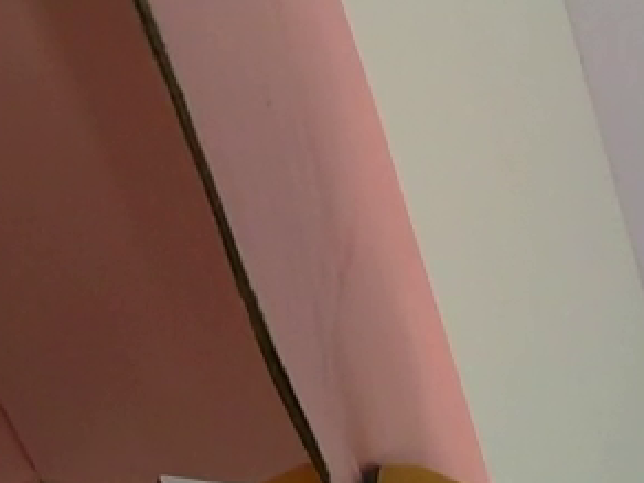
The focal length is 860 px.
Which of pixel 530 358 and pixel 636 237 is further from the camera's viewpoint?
pixel 636 237

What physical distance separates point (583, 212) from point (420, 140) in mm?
184

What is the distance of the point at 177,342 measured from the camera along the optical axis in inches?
6.15

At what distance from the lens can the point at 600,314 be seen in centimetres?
46.5

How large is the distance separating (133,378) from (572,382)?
0.988ft

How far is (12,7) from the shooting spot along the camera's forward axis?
140 mm

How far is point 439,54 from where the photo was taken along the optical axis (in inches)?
13.03

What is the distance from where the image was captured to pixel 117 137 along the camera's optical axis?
14.4 centimetres

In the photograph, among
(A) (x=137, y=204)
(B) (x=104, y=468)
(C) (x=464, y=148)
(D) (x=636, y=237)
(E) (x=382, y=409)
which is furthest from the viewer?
(D) (x=636, y=237)

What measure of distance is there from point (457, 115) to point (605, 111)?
0.662 feet

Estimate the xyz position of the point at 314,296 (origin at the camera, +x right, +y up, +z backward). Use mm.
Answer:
(-1, -5, -83)

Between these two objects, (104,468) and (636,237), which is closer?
(104,468)

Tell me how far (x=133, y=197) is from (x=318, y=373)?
77mm

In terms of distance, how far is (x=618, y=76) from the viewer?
19.25 inches

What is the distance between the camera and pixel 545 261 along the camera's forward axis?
1.320 feet

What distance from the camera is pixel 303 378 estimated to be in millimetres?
78

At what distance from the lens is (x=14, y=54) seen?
14.3 cm

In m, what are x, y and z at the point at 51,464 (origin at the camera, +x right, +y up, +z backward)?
(-0.054, -0.044, -0.176)

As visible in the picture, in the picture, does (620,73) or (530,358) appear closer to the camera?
(530,358)

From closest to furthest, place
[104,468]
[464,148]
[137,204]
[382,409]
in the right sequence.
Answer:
[382,409]
[137,204]
[104,468]
[464,148]

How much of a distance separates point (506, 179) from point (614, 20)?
0.16 metres

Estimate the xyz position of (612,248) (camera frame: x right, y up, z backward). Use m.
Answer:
(0.169, -0.004, -0.495)

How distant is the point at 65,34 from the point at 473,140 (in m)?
0.23
